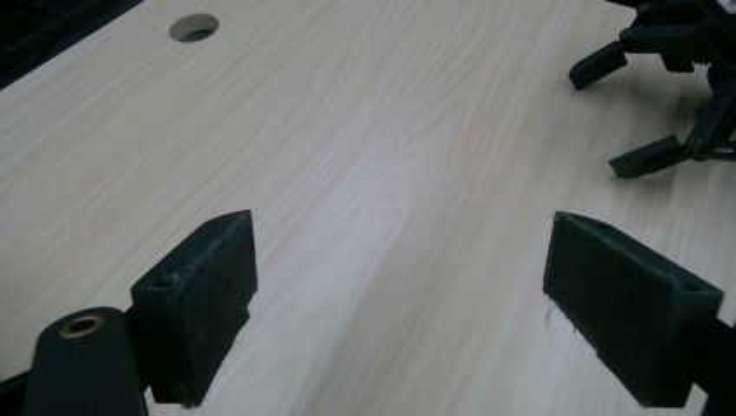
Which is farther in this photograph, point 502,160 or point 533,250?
point 502,160

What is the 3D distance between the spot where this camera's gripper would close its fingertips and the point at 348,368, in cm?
13.2

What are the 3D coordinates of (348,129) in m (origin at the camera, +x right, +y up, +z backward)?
(-0.016, 0.064, -0.307)

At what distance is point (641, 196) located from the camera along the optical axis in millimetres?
271

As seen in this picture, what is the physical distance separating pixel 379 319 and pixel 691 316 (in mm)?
179

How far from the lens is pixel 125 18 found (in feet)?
1.274

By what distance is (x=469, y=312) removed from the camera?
0.751 ft

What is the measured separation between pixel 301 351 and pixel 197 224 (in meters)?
0.116

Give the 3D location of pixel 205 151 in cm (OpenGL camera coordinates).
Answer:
(-12.8, 4.5, -29.6)

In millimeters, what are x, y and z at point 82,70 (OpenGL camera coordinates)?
(-266, 129, -347)

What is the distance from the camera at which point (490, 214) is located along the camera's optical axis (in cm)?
26.5

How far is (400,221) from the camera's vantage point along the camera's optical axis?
0.861ft

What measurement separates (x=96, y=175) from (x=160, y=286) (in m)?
0.282

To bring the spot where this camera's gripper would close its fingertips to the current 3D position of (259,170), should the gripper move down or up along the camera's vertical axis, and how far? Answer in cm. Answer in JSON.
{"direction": "up", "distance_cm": 3.6}

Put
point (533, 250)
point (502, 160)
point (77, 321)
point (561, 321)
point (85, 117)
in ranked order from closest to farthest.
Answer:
point (77, 321)
point (561, 321)
point (533, 250)
point (502, 160)
point (85, 117)

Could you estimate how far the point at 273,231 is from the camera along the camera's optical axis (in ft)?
0.848

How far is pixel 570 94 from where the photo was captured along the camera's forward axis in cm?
32.7

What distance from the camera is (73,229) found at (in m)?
0.261

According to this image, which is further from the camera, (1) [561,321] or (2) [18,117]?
(2) [18,117]

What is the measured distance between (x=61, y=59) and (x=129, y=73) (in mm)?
74

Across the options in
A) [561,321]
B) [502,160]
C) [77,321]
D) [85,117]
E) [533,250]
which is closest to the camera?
[77,321]

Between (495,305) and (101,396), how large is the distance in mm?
218

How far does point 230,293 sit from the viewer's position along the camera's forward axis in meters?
0.081

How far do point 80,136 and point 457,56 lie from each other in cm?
33.4

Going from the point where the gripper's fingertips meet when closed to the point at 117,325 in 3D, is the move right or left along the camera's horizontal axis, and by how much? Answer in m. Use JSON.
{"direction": "left", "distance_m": 0.050}

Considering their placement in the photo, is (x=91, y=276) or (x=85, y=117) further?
(x=85, y=117)

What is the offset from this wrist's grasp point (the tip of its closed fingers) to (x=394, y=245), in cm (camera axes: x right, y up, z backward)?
(0.8, -1.7, -13.9)
